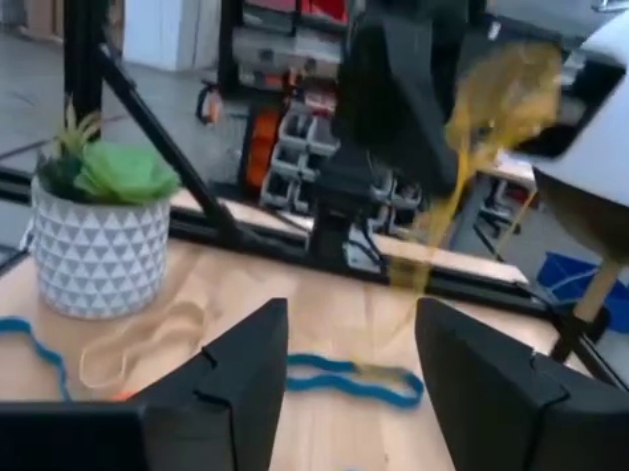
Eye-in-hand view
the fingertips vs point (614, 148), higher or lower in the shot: Lower.
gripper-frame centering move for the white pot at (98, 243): Left 0.206 m, down 0.086 m.
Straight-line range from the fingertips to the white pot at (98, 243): 0.355 m.
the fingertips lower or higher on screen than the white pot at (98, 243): Lower.
